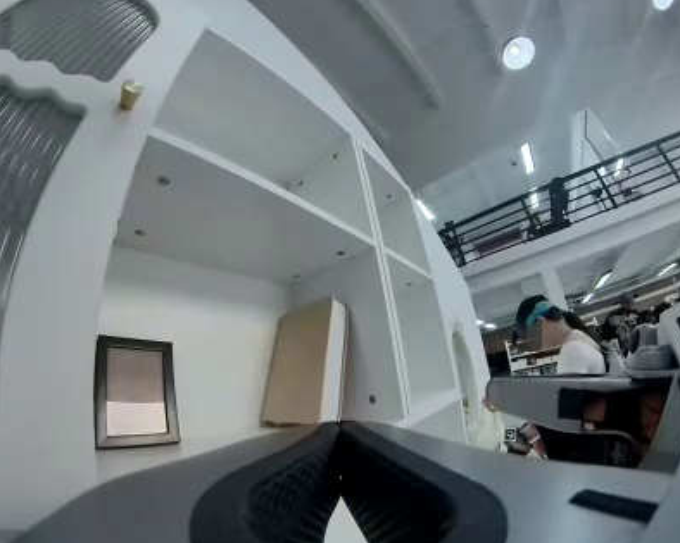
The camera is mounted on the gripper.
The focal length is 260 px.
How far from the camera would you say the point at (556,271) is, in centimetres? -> 372.3
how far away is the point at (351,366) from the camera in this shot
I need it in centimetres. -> 45.3
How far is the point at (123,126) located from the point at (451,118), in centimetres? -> 457.4
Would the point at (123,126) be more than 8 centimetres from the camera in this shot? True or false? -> true
